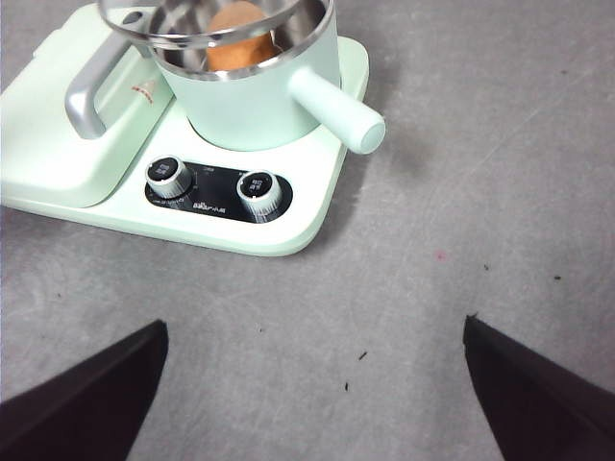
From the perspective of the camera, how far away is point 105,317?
0.386 m

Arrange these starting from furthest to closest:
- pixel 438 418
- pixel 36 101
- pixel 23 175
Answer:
pixel 36 101 → pixel 23 175 → pixel 438 418

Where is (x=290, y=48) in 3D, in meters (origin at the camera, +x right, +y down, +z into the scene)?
(-0.018, -0.132, 0.318)

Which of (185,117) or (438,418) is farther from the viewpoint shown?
(185,117)

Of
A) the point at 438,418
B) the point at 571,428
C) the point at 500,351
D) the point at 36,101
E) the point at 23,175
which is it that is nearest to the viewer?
the point at 571,428

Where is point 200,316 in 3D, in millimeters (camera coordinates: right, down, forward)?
(-99, 75, 373)

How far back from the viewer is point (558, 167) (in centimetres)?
39.6

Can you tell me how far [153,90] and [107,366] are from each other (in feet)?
1.223

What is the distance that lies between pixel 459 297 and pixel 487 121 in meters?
0.194

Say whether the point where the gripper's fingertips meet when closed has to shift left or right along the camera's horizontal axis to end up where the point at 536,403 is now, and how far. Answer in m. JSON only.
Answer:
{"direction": "right", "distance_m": 0.044}

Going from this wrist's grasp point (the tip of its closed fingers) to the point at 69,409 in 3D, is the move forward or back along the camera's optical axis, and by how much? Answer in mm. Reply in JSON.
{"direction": "back", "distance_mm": 42}

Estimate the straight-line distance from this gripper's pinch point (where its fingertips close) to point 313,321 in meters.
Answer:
0.236

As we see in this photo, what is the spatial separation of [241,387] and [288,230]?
127 millimetres

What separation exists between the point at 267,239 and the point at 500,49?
354 mm

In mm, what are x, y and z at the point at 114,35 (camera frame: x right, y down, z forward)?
(-180, -175, 392)

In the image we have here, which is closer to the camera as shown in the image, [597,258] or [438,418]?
[438,418]

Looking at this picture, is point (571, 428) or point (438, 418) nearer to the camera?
point (571, 428)

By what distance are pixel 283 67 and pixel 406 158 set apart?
0.535 feet

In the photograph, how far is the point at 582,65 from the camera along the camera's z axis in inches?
17.97

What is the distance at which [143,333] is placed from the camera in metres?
0.111

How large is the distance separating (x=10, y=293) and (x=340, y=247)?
0.318 m

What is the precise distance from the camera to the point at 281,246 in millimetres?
342

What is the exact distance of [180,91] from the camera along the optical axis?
1.139ft

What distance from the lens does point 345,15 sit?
1.849 ft

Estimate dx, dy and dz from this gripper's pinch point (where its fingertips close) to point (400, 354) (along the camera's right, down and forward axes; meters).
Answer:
(0.064, 0.066, 0.207)

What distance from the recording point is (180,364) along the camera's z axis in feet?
1.157

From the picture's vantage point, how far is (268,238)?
340 mm
